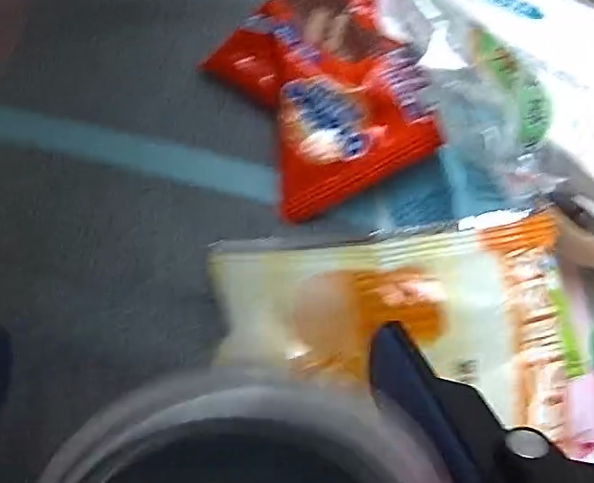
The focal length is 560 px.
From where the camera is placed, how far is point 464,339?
0.524 ft

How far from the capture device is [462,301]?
164 millimetres

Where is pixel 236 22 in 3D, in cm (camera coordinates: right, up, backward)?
(-2.7, 10.6, -25.4)

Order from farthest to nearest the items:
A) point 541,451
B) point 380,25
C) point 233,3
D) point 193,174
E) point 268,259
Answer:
point 233,3
point 380,25
point 193,174
point 268,259
point 541,451

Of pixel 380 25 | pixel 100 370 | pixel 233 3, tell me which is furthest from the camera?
pixel 233 3

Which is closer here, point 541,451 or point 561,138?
point 541,451

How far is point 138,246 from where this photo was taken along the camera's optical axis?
179 millimetres

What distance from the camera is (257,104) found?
23.3 cm

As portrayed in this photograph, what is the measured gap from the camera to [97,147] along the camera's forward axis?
189 millimetres

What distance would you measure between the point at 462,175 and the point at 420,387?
13.1cm

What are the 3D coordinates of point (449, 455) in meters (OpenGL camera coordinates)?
(0.026, -0.035, -0.085)

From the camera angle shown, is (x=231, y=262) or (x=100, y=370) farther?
(x=231, y=262)

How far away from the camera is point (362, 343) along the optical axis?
0.17 meters

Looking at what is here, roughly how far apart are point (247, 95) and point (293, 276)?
0.312 ft

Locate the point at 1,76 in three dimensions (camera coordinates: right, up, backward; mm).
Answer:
(-112, 63, -184)

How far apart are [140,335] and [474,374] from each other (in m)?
0.10

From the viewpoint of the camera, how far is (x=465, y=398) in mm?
93

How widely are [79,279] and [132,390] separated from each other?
3.9cm

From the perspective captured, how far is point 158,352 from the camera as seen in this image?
16.5 cm

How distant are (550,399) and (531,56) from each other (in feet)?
0.50

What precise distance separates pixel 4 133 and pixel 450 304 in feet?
0.53

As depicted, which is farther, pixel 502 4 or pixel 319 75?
pixel 502 4

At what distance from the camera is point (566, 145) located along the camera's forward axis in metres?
0.21
